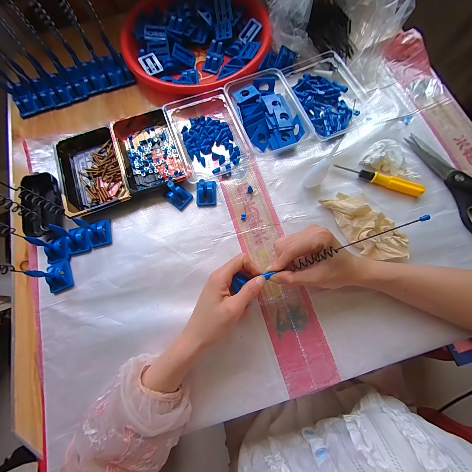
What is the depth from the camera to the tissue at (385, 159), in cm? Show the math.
Edges: (359, 161), (420, 176)
Actual size across the line of sight: about 10.7 cm
Size in the image = sqrt((420 - 359)^2 + (176 - 161)^2) = 63 px
Focal length: about 210 px
Distance = focal length * actual size / size in the image = 210 * 10.7 / 63 = 35.7 cm
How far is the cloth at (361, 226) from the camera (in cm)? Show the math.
Edges: (338, 193), (404, 261)
Actual size across the line of sight: about 14.6 cm
Size in the image = sqrt((404 - 338)^2 + (261 - 193)^2) = 95 px
Distance = focal length * actual size / size in the image = 210 * 14.6 / 95 = 32.3 cm
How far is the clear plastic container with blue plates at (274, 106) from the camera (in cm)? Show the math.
Edges: (252, 74), (287, 150)
Actual size across the line of sight: about 15.3 cm
Size in the image = sqrt((287 - 252)^2 + (150 - 74)^2) = 84 px
Distance = focal length * actual size / size in the image = 210 * 15.3 / 84 = 38.2 cm
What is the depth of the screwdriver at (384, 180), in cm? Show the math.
Edges: (333, 164), (423, 192)
Actual size across the line of sight: about 15.9 cm
Size in the image = sqrt((423 - 333)^2 + (192 - 164)^2) = 94 px
Distance = focal length * actual size / size in the image = 210 * 15.9 / 94 = 35.5 cm
